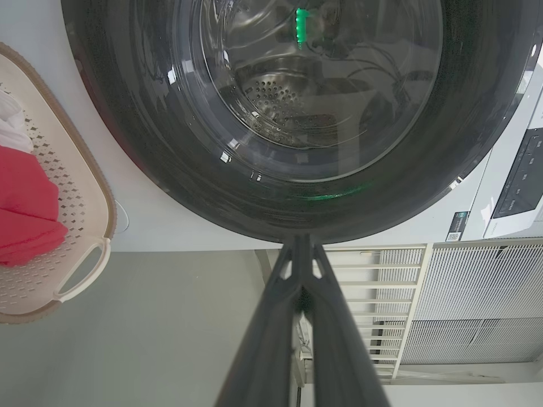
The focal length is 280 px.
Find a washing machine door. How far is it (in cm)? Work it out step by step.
Pixel: (166, 142)
Edge pixels: (104, 121), (507, 121)
Apparent size = 507 - 104 = 403 px
Real size ≈ 47.7 cm
Distance = focal length × real size / apparent size = 280 × 47.7 / 403 = 33.1 cm
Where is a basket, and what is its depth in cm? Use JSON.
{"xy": [93, 186], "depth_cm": 41.7}
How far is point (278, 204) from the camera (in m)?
0.410
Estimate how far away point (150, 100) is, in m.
0.321
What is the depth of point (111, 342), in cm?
58.2
